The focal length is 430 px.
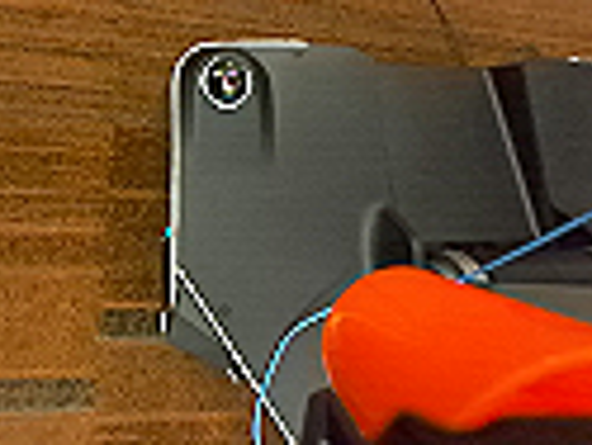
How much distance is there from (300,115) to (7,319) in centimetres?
50.2

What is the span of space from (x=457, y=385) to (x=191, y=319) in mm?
322

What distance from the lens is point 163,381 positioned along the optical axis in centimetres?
67.0

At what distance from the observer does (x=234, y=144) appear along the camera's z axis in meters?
0.44

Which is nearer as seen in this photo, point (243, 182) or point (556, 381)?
point (556, 381)

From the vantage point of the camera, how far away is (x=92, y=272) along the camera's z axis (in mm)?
648

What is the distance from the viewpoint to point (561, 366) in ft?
0.32

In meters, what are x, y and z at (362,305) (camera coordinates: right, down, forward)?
(0.025, 0.031, 0.163)

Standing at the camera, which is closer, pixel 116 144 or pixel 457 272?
pixel 457 272

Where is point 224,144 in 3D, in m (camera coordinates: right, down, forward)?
(-0.073, -0.080, 0.437)

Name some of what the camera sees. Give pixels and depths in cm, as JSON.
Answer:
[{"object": "orange-red bowl", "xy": [485, 357], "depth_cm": 10.9}]

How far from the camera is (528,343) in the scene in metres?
0.11

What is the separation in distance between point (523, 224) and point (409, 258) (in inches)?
7.19

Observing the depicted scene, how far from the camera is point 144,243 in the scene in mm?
694

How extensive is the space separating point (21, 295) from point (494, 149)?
0.69 m

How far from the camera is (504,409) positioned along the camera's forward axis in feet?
0.33

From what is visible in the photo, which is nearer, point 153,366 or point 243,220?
point 243,220

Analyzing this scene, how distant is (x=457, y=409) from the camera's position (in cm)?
10.2
